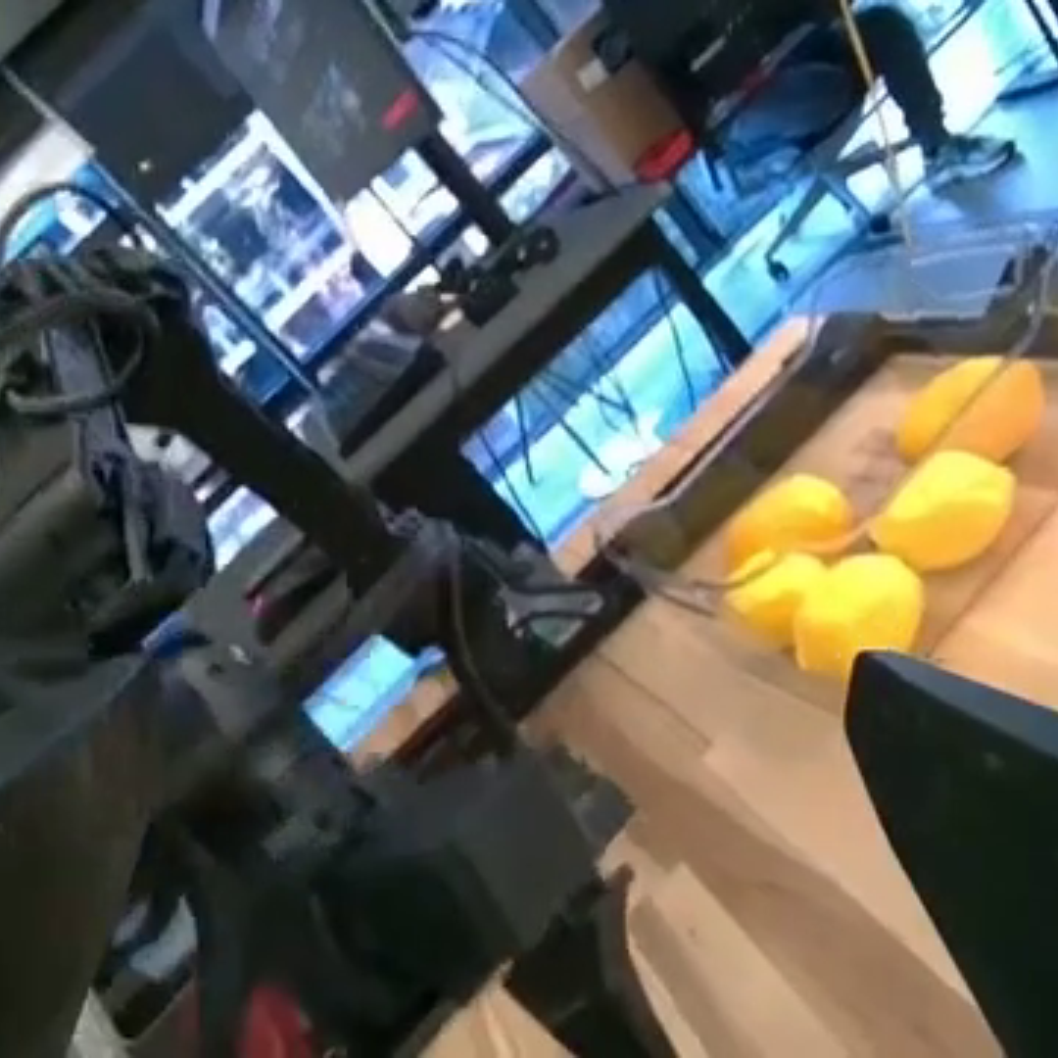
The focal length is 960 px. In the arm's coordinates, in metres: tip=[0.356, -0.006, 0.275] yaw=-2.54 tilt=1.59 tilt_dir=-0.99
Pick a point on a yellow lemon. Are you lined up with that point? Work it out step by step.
Yellow lemon: pixel (936, 527)
Spot straight below the gripper: below the image
Error right in the image: about 0.112 m
Error up in the image: about 0.352 m
Image right, in the arm's axes = (cos(yaw), sin(yaw)) = (cos(-2.54), sin(-2.54)) = (-0.824, -0.566)
Image up, in the arm's axes = (-sin(yaw), cos(yaw)) = (0.566, -0.824)
Move = error right * image right + error up * image up = 0.112 * (-0.824, -0.566) + 0.352 * (0.566, -0.824) = (0.107, -0.353) m
Goal = tip + move = (0.356, -0.006) + (0.107, -0.353) = (0.463, -0.359) m
Length of the move = sqrt(0.107^2 + (-0.353)^2) = 0.369 m
Lined up (within 0.02 m)? 0.369 >= 0.02, so no
